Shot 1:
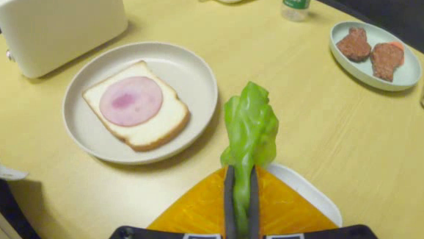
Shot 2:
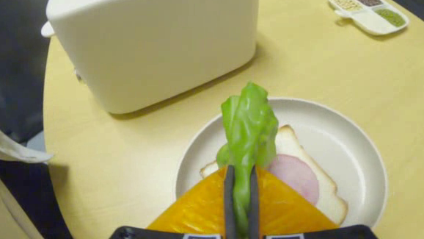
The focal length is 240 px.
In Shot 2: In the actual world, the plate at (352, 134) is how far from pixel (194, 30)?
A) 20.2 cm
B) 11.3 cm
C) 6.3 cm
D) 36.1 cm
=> A) 20.2 cm
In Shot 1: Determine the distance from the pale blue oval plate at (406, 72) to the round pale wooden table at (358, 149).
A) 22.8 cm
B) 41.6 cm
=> A) 22.8 cm
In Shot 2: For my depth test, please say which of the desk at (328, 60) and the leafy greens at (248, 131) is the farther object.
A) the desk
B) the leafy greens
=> A) the desk
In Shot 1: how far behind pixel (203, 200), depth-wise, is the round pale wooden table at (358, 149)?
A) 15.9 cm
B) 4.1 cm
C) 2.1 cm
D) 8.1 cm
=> A) 15.9 cm
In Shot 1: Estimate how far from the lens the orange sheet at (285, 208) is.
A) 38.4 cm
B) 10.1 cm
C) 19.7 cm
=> B) 10.1 cm
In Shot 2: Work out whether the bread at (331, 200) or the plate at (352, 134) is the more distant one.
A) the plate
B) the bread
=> A) the plate
